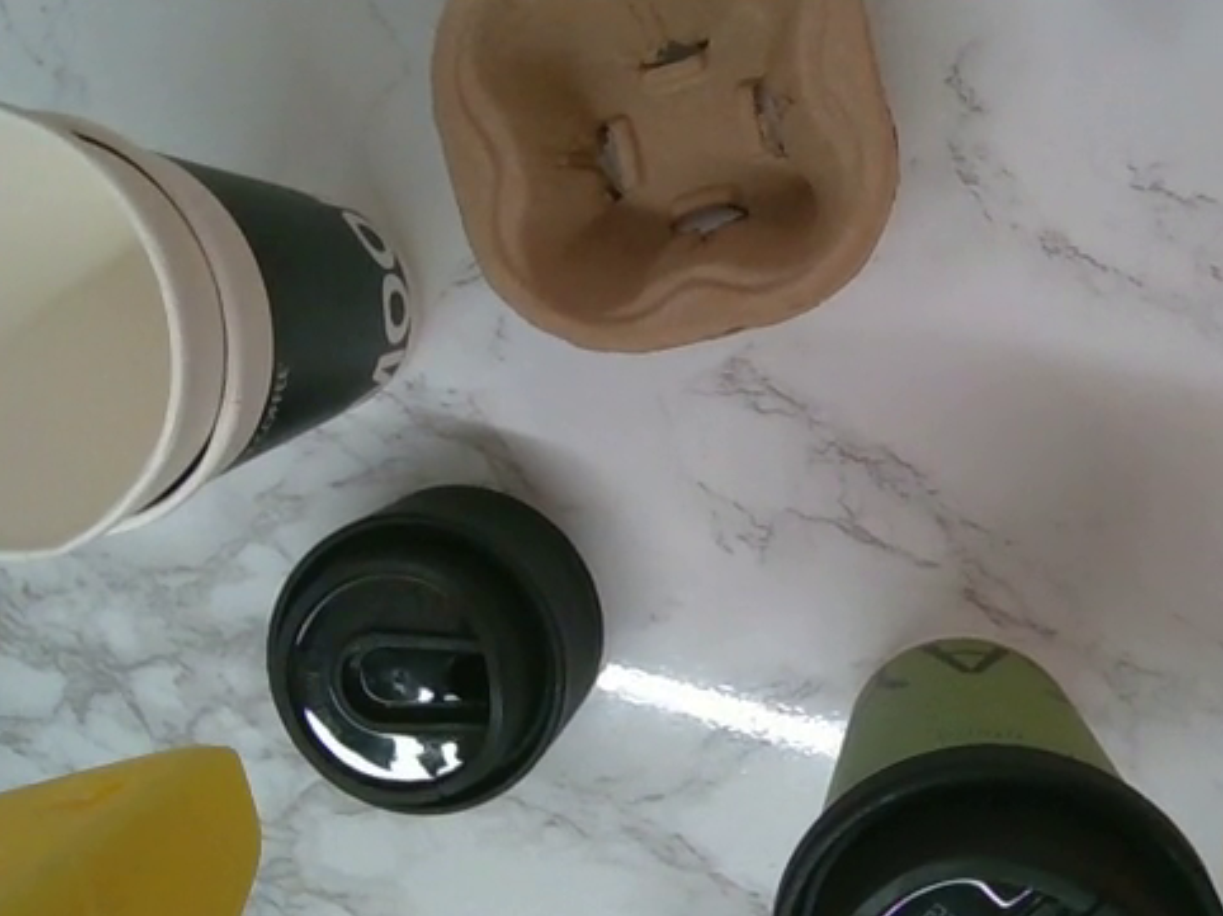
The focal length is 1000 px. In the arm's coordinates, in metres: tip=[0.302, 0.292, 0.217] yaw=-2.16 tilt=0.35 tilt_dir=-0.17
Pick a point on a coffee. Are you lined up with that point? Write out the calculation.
Coffee: at (998, 861)
Where the gripper would land: (847, 461)
Error right in the picture ≈ 0.034 m
Error up in the picture ≈ -0.053 m
Picture right, in the arm's axes = (cos(yaw), sin(yaw)) = (cos(-2.16), sin(-2.16)) = (-0.556, -0.831)
Picture up, in the arm's axes = (-sin(yaw), cos(yaw)) = (0.831, -0.556)
Move = error right × picture right + error up × picture up = 0.034 × (-0.556, -0.831) + (-0.053) × (0.831, -0.556) = (-0.063, 0.001) m
Goal = tip + move = (0.302, 0.292) + (-0.063, 0.001) = (0.239, 0.293) m
Distance to move = √((-0.063)² + 0.001²) = 0.063 m
Lined up (within 0.02 m)? 0.063 ≥ 0.02, so no
